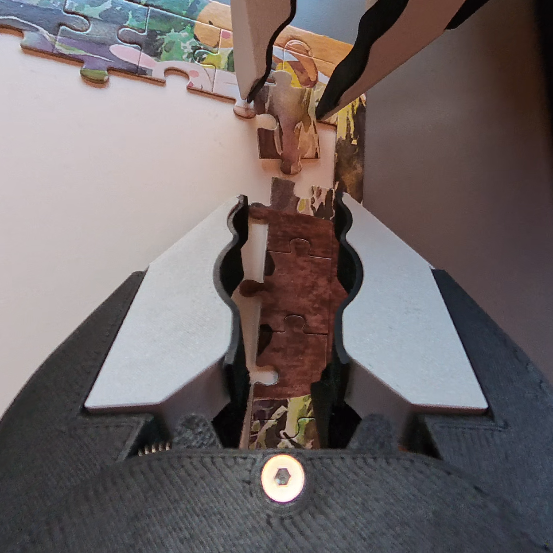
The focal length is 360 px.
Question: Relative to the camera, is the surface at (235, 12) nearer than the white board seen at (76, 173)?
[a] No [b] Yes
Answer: b

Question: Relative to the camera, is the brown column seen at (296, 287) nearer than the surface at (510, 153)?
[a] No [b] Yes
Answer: b

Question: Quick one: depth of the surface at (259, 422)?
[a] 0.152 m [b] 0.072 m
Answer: a

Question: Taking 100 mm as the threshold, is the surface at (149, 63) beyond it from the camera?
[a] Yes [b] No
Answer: a

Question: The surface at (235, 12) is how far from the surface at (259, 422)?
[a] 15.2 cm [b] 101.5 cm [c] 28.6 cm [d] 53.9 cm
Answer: a

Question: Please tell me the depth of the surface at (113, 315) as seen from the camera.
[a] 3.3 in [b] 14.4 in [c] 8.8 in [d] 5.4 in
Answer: a

